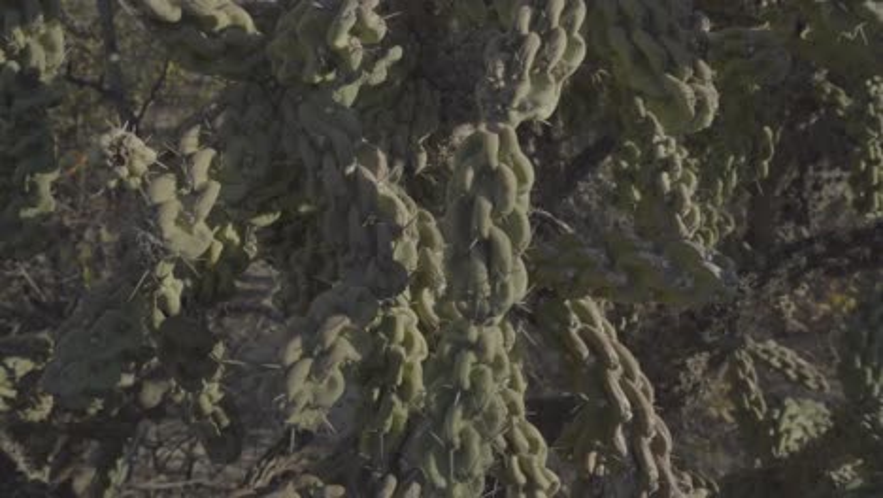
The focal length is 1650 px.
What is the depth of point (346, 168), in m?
1.293
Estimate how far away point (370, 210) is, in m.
1.273
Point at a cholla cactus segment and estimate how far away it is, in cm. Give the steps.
Position in the image: (489, 225)
Opposite edges: (482, 321), (493, 132)
Span in pixels = √((493 − 482)² + (321 − 132)²) = 189 px
True span ≈ 13.5 cm
Distance = focal length × true span ÷ span in pixels = 1650 × 13.5 ÷ 189 = 117.9 cm
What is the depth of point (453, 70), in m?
1.454
